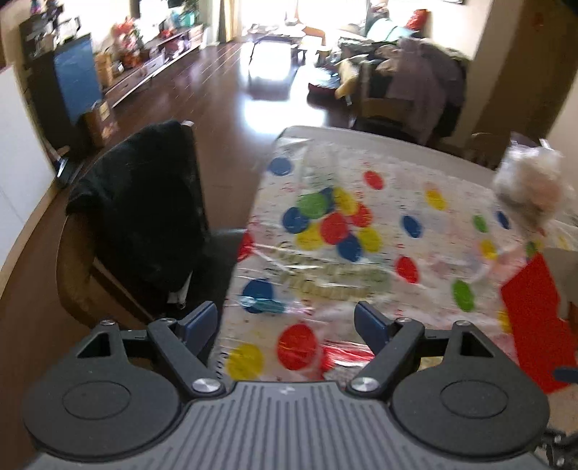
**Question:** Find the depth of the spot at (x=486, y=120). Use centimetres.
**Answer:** ~172.7 cm.

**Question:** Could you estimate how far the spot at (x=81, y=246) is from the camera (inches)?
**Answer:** ~12.8 in.

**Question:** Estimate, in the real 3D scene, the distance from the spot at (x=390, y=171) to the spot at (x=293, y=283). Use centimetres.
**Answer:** ~31.5 cm.

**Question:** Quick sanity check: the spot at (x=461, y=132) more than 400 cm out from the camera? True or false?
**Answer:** False.

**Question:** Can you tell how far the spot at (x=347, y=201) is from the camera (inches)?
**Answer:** ~16.7 in.

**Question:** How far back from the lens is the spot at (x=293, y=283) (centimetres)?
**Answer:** ~32.9 cm.

